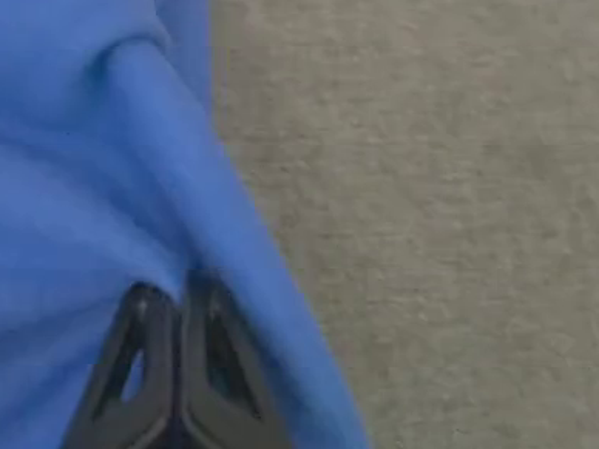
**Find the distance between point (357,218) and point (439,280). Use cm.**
~2.1 cm

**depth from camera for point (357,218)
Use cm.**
It's about 16.1 cm away.

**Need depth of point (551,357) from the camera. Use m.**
It's roughly 0.167 m from the lens.

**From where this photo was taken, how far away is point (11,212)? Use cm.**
I'd say 11.1 cm.

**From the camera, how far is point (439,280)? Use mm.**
163 mm from the camera.

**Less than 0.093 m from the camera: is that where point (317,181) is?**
no

